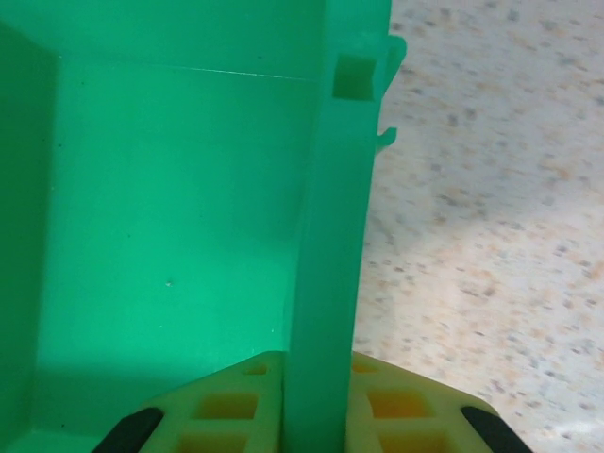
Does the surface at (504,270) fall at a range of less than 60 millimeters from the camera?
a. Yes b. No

b

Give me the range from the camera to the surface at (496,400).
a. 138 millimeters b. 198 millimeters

a

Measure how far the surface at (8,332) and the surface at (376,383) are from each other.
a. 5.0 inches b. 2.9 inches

a

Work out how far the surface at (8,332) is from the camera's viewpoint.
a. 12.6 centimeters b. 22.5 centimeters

a

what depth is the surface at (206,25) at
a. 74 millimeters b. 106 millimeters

b

